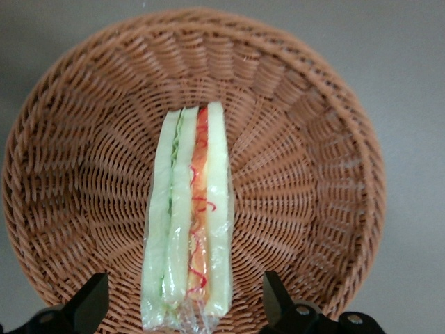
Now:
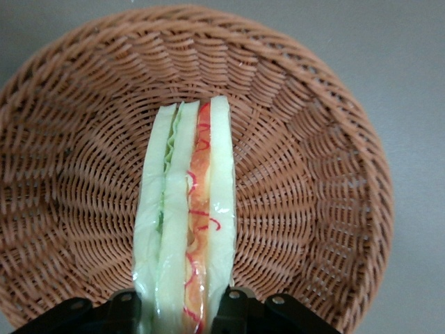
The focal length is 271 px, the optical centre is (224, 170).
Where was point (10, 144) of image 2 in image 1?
[40, 137]
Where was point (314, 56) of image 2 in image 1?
[310, 50]
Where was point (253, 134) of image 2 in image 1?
[257, 123]
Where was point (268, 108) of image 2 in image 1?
[270, 99]
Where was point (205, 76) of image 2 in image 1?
[212, 72]
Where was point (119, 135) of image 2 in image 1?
[135, 127]
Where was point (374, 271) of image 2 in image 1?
[370, 241]
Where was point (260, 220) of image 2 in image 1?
[265, 202]
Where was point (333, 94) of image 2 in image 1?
[328, 83]
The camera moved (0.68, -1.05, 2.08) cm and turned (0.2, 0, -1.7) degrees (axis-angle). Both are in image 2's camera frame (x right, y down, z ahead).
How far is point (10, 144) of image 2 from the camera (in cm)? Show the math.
Match in image 1: (40, 137)
Lens distortion: small
Without the rotation = (40, 137) rotated by (-0.2, 0, 1.7) degrees = (41, 133)
Parallax in x = 41 - 10 = 31 px
Pixels from centre = 41 - 224 = -183 px
Depth = (focal length × move right - pixels from centre × move ahead) / parallax = (271 × 0.68 - (-183) × 2.08) / 31 = (184.28 - (-380.64)) / 31 = 564.92 / 31 = 18.2 cm
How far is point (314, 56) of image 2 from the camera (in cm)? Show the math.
Match in image 1: (310, 50)
Lens distortion: small
Without the rotation = (310, 50) rotated by (-0.2, 0, 1.7) degrees = (313, 54)
Parallax in y = 54 - 56 = -2 px, too small to triangulate
Depth by eye ≈ 16.0 cm
